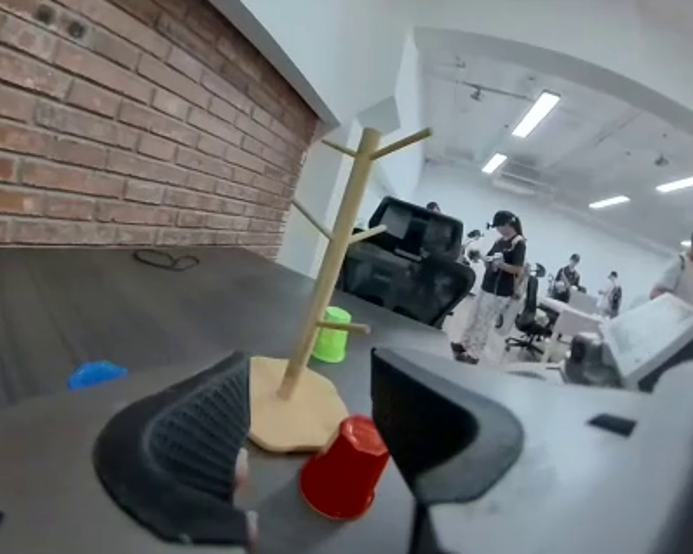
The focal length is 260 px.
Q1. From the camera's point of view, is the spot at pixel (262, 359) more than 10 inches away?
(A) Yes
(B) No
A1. A

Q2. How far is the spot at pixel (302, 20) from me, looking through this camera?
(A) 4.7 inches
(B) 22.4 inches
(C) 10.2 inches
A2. B

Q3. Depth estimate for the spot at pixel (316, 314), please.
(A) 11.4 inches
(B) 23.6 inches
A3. A

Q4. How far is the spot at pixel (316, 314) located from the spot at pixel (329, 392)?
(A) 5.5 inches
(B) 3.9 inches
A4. A

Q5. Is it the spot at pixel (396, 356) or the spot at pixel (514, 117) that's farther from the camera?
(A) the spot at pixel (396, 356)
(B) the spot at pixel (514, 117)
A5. B

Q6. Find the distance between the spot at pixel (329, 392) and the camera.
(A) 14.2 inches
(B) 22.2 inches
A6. A

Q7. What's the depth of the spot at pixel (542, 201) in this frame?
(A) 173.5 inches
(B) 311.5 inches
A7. A

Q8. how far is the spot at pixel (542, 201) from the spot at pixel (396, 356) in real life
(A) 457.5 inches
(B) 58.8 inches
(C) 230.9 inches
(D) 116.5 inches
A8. C

